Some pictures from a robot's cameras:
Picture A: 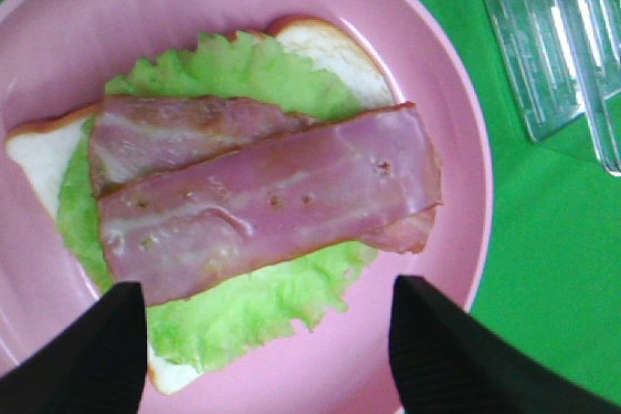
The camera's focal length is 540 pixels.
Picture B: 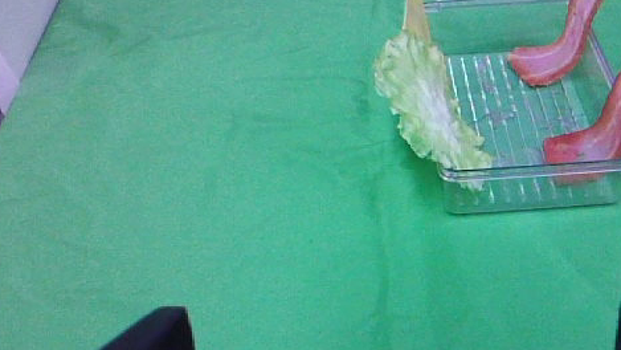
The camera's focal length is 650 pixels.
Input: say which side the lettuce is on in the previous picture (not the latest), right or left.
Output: left
